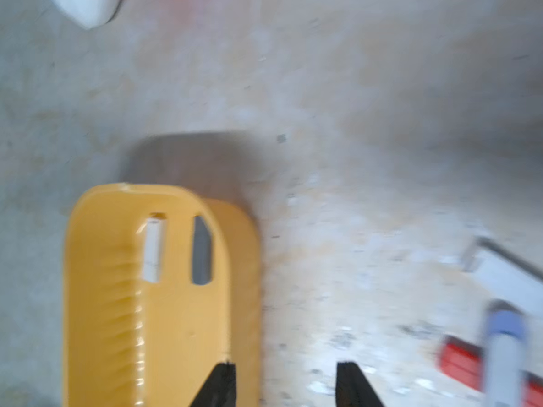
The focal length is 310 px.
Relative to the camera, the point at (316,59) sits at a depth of 22 centimeters.
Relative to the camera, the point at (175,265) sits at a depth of 28 centimeters.
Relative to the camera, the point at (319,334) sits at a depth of 22 centimeters.
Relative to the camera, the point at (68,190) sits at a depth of 36 centimeters.
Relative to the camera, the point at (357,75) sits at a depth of 21 centimeters.
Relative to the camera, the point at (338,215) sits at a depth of 22 centimeters.
